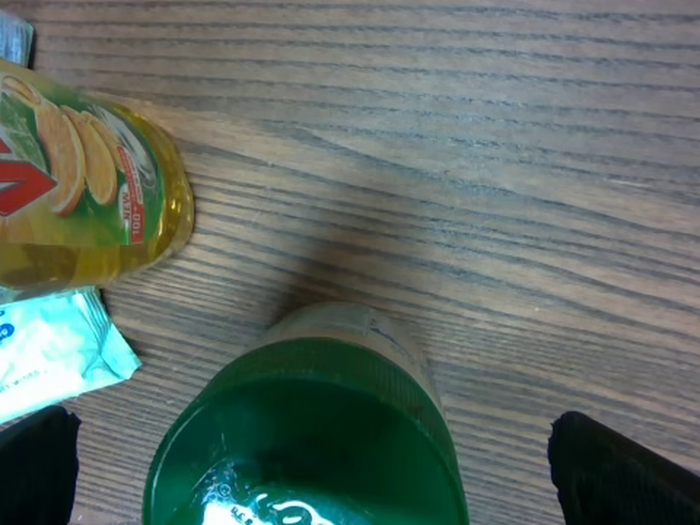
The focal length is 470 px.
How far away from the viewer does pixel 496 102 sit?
0.539ft

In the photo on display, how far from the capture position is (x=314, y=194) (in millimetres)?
170

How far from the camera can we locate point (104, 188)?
4.62 inches

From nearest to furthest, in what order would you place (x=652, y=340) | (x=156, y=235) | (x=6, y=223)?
(x=6, y=223) → (x=156, y=235) → (x=652, y=340)

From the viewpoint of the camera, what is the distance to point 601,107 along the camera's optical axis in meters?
0.16

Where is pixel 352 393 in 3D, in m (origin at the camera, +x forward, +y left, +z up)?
(0.089, 0.000, -0.024)

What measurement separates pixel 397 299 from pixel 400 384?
73 millimetres

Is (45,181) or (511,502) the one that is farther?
(511,502)

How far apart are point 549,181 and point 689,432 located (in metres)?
0.10

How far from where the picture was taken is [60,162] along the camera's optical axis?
0.10 metres

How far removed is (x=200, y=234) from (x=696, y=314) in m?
0.18

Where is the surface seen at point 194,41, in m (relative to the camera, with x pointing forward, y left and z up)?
(0.169, 0.057, 0.081)

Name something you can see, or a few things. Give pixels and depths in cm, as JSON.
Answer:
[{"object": "green bottle", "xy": [299, 436], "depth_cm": 8.8}]

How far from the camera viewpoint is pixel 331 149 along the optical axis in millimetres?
169

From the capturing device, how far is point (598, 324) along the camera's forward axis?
0.17 metres

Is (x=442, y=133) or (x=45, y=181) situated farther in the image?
(x=442, y=133)

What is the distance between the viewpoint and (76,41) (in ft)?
0.56

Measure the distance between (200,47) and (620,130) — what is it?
0.15 metres
